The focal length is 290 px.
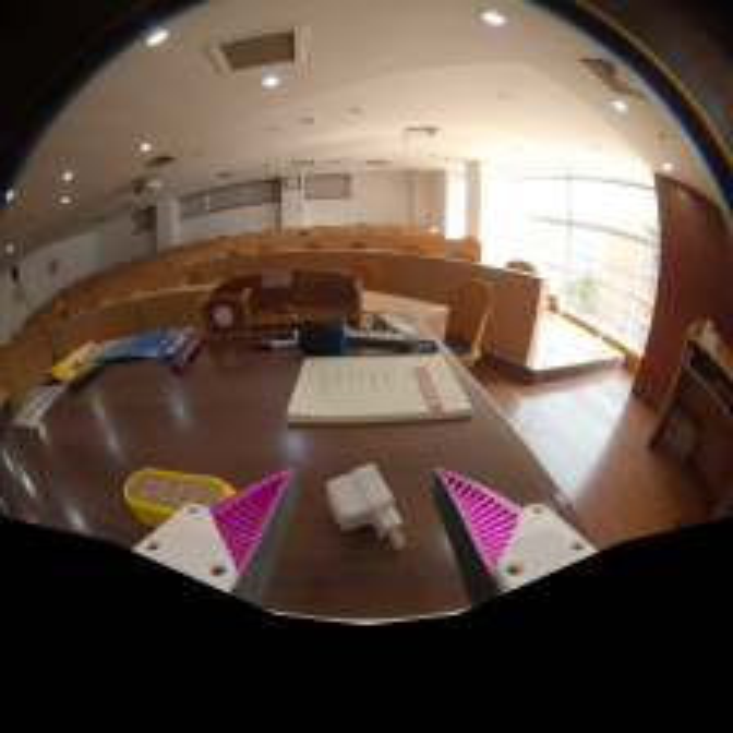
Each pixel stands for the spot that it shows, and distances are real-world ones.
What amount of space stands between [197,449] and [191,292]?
2343mm

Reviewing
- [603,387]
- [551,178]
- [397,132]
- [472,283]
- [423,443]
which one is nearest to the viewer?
[423,443]

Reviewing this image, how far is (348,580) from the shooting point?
0.185 metres

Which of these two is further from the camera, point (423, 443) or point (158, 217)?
point (158, 217)

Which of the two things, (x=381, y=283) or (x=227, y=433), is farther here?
(x=381, y=283)

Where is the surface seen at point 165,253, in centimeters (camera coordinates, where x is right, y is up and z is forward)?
(-451.8, 250.6, 483.2)

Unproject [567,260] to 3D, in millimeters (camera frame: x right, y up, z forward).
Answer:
(3322, 1742, 3613)

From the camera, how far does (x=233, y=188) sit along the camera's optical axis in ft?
18.438

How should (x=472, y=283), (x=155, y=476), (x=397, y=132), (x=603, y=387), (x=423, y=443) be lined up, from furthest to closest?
(x=397, y=132) > (x=603, y=387) > (x=472, y=283) > (x=423, y=443) > (x=155, y=476)

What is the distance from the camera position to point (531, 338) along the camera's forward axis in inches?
86.26

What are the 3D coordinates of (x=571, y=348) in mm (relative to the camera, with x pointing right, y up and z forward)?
(2390, 199, 2721)

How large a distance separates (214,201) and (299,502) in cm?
790.5

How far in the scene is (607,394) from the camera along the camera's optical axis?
2.111 metres

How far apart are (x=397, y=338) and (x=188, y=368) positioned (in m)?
0.445

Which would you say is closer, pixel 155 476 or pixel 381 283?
pixel 155 476

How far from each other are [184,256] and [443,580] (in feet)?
20.724

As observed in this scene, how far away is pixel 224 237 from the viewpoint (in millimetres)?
5261

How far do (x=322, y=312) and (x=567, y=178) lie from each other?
4.974m

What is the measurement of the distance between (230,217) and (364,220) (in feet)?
11.337

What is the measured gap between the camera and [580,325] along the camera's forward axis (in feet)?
11.404

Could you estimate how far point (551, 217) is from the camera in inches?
144.98

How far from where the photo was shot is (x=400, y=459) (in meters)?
0.318

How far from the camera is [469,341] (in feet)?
6.485
